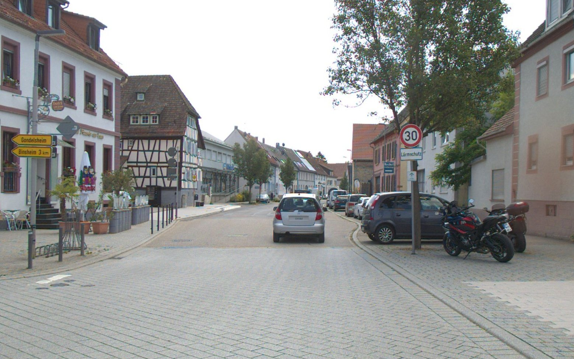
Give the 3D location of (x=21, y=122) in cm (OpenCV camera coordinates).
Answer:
(-1084, -222, 2446)

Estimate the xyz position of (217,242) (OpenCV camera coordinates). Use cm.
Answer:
(-230, 201, 1987)

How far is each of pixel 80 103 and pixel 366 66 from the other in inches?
683

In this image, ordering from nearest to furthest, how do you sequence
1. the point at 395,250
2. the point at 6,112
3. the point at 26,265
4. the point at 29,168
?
the point at 26,265 < the point at 395,250 < the point at 6,112 < the point at 29,168

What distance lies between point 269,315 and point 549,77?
721 inches

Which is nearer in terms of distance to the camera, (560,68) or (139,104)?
(560,68)

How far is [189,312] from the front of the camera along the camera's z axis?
779 centimetres

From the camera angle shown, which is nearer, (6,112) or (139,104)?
(6,112)

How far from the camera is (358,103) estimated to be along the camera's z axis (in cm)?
1762

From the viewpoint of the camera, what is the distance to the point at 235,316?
7564 millimetres

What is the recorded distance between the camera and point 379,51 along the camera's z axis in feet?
54.9

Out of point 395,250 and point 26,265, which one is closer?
point 26,265

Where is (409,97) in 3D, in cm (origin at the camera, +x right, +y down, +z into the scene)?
(333, -211, 1621)

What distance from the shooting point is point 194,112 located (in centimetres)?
6027

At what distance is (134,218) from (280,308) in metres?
22.3

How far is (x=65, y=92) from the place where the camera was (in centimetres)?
2845

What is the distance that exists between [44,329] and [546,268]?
9861 millimetres

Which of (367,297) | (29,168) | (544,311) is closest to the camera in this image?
(544,311)

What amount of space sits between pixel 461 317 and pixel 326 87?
11.0 m

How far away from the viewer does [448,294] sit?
9170mm

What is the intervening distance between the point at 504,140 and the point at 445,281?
18227 mm

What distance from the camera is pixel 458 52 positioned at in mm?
14344

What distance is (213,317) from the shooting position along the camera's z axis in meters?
7.49
